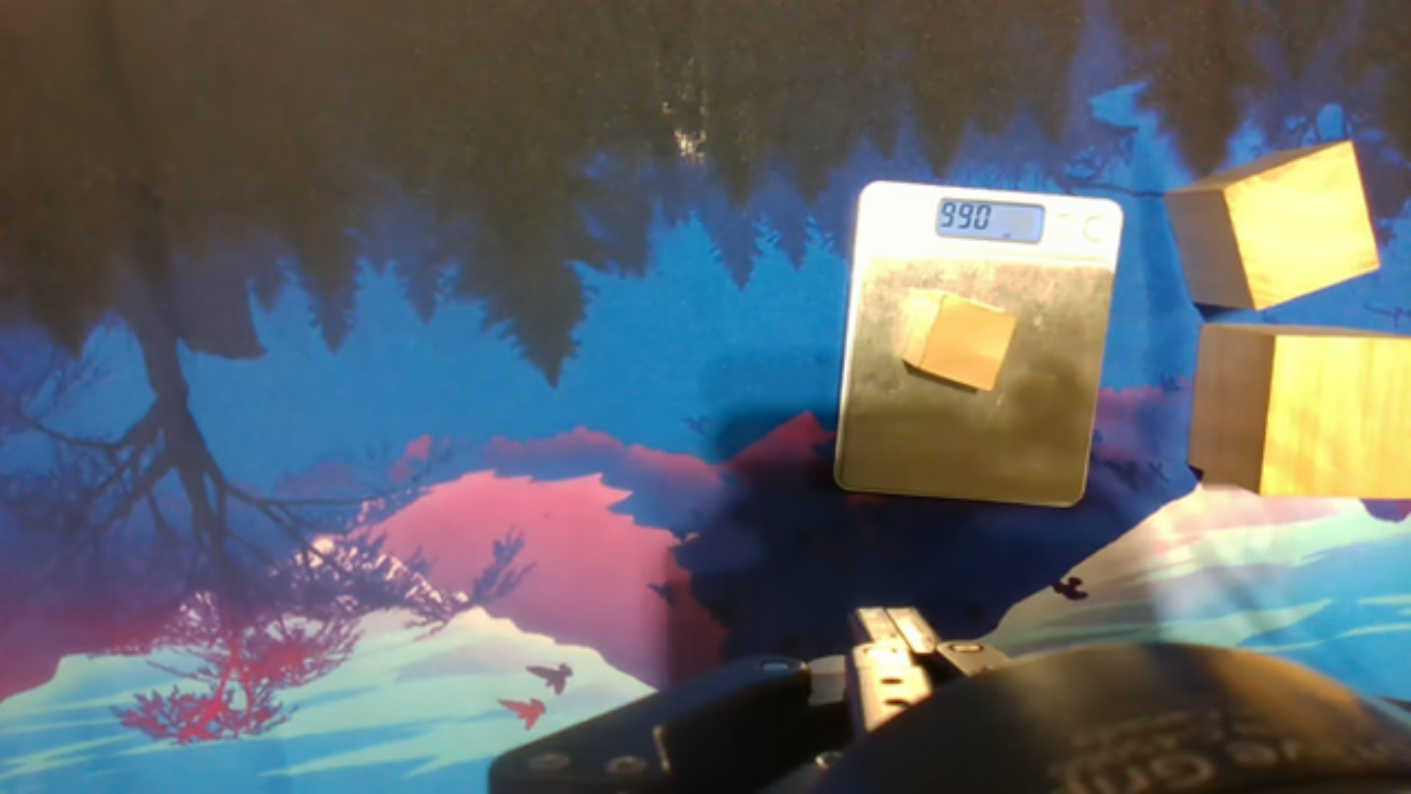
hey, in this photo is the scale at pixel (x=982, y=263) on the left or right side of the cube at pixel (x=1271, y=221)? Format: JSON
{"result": "left"}
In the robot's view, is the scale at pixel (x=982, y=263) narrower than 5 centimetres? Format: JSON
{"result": false}
